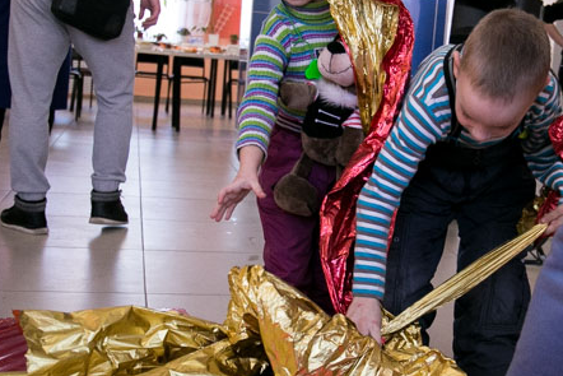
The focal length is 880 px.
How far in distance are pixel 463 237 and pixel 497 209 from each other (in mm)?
96

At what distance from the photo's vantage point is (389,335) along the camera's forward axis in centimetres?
142

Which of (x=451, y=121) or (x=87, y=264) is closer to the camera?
(x=451, y=121)

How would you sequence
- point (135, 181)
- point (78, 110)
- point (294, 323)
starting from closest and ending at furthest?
1. point (294, 323)
2. point (135, 181)
3. point (78, 110)

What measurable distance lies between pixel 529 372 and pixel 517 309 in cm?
78

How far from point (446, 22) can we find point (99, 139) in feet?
7.11

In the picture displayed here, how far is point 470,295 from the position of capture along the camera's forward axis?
1564mm

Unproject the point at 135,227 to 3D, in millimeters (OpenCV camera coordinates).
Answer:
(-507, 139, 3230)

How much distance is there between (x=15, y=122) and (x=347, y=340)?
1.98 meters

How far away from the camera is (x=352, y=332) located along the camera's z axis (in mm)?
1322

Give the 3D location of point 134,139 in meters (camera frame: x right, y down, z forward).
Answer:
(-1.02, -0.34, 6.44)

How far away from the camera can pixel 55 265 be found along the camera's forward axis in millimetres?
2599

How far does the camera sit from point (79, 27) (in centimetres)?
286

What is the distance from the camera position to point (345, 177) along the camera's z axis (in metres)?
1.59

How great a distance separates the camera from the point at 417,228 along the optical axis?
65.6 inches

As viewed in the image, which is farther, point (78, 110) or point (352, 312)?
point (78, 110)

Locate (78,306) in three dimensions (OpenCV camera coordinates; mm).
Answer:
(-479, 283, 2211)

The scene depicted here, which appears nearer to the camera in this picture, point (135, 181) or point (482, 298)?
point (482, 298)

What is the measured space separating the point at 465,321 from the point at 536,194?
39 centimetres

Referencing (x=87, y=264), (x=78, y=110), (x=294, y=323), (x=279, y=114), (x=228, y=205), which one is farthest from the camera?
(x=78, y=110)

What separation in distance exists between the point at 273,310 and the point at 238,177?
0.31m

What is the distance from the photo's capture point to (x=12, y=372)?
1441mm

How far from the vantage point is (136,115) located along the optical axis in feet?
29.3
